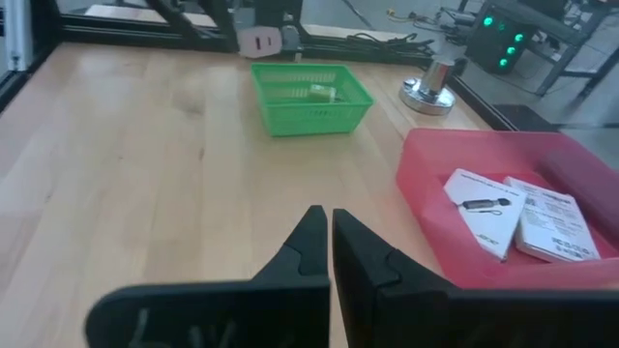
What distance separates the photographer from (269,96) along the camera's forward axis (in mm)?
480

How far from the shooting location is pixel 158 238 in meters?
0.287

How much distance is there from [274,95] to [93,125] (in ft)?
0.794

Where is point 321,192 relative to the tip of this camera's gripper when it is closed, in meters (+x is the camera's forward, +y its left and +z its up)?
(0.256, -0.004, -0.006)

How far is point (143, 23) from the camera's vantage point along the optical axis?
1.838 ft

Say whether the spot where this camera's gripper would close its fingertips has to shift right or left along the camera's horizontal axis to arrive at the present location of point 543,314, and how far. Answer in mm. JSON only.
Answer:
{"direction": "right", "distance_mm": 17}

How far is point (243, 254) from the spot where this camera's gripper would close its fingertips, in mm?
204

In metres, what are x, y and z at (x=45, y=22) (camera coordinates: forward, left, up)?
(0.488, 0.414, 0.234)

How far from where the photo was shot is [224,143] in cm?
39.8

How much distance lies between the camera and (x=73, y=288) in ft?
0.797

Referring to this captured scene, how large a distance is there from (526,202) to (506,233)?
0.293 ft

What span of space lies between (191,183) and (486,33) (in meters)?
3.803

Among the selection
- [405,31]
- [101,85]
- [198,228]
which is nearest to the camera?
[198,228]

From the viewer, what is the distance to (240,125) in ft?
1.420

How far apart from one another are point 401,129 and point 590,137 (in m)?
2.846

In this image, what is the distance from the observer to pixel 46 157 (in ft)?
1.096

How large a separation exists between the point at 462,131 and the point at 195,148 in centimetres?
33.4

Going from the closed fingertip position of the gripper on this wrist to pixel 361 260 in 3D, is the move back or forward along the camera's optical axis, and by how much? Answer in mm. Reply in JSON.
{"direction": "back", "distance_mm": 40}

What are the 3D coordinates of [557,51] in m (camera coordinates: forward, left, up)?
(2.836, -2.276, 1.095)

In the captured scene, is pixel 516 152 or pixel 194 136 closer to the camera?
pixel 194 136

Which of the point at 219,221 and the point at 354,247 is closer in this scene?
the point at 354,247

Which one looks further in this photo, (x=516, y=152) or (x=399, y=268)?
(x=516, y=152)

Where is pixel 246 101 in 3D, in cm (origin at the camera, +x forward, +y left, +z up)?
(47.8, 9.6, 10.6)

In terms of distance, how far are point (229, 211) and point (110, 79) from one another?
0.309 meters

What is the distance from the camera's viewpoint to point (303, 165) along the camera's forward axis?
0.394 m

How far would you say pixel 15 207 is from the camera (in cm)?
28.5

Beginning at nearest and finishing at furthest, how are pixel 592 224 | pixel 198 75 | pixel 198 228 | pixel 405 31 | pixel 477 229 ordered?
pixel 198 228 → pixel 477 229 → pixel 592 224 → pixel 198 75 → pixel 405 31
